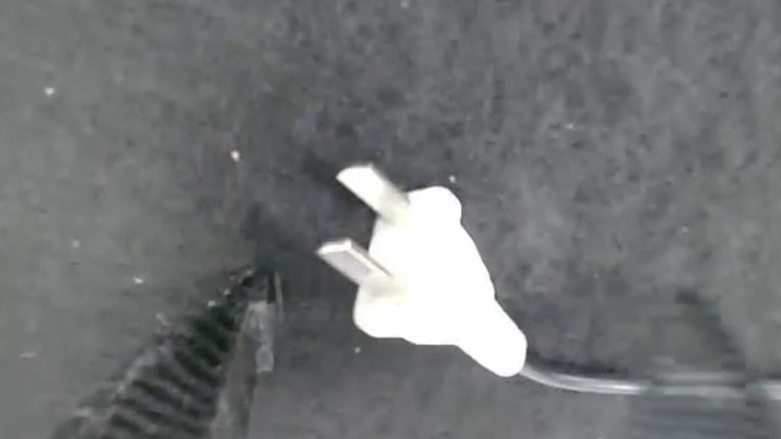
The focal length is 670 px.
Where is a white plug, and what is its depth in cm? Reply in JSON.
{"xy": [422, 279], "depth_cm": 10.6}
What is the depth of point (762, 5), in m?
0.106
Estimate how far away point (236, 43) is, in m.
0.093
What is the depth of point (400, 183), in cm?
11.2
